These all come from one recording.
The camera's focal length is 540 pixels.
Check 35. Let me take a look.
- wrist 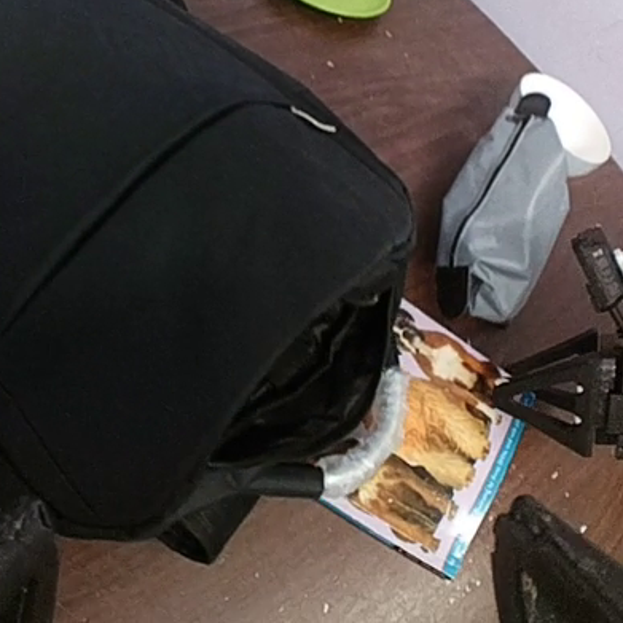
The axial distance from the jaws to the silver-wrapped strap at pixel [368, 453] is 151 millimeters.
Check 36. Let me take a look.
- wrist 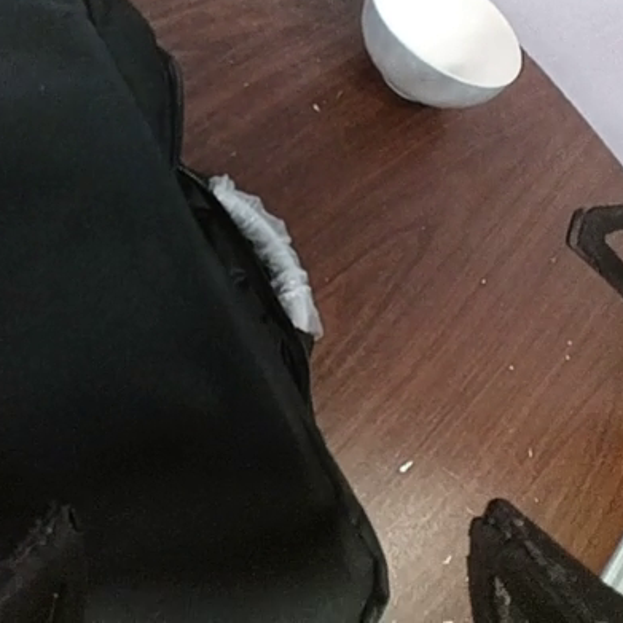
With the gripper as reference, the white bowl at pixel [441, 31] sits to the right.
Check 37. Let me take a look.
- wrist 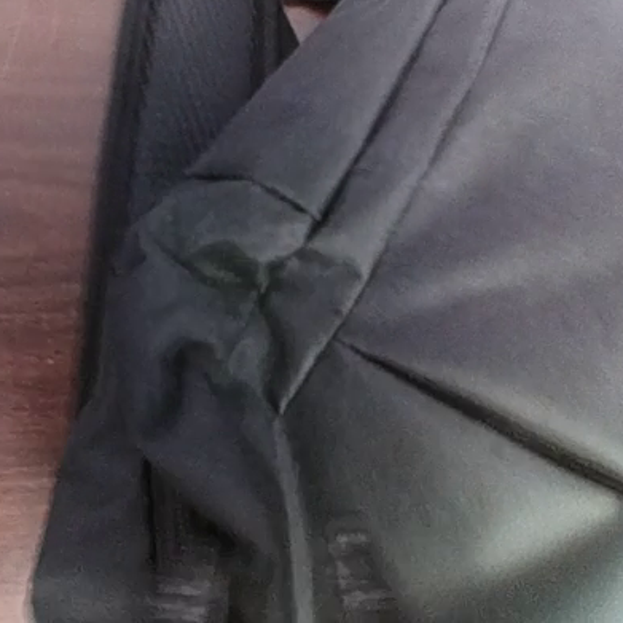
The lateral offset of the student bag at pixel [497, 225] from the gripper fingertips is 60 millimeters to the right.
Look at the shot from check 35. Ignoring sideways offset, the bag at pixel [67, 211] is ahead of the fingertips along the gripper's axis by 156 millimeters.
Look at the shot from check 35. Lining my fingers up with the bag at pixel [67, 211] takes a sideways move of 95 millimeters to the left.
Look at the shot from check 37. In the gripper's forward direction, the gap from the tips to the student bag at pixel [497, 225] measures 67 millimeters.
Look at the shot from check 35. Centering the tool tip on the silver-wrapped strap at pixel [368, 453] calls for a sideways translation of 53 millimeters to the right.
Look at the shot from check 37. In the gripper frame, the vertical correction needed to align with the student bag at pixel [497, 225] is 37 millimeters up.
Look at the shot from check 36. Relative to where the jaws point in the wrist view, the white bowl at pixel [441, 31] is 91 millimeters up.
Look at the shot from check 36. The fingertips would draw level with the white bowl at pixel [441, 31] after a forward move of 334 millimeters.
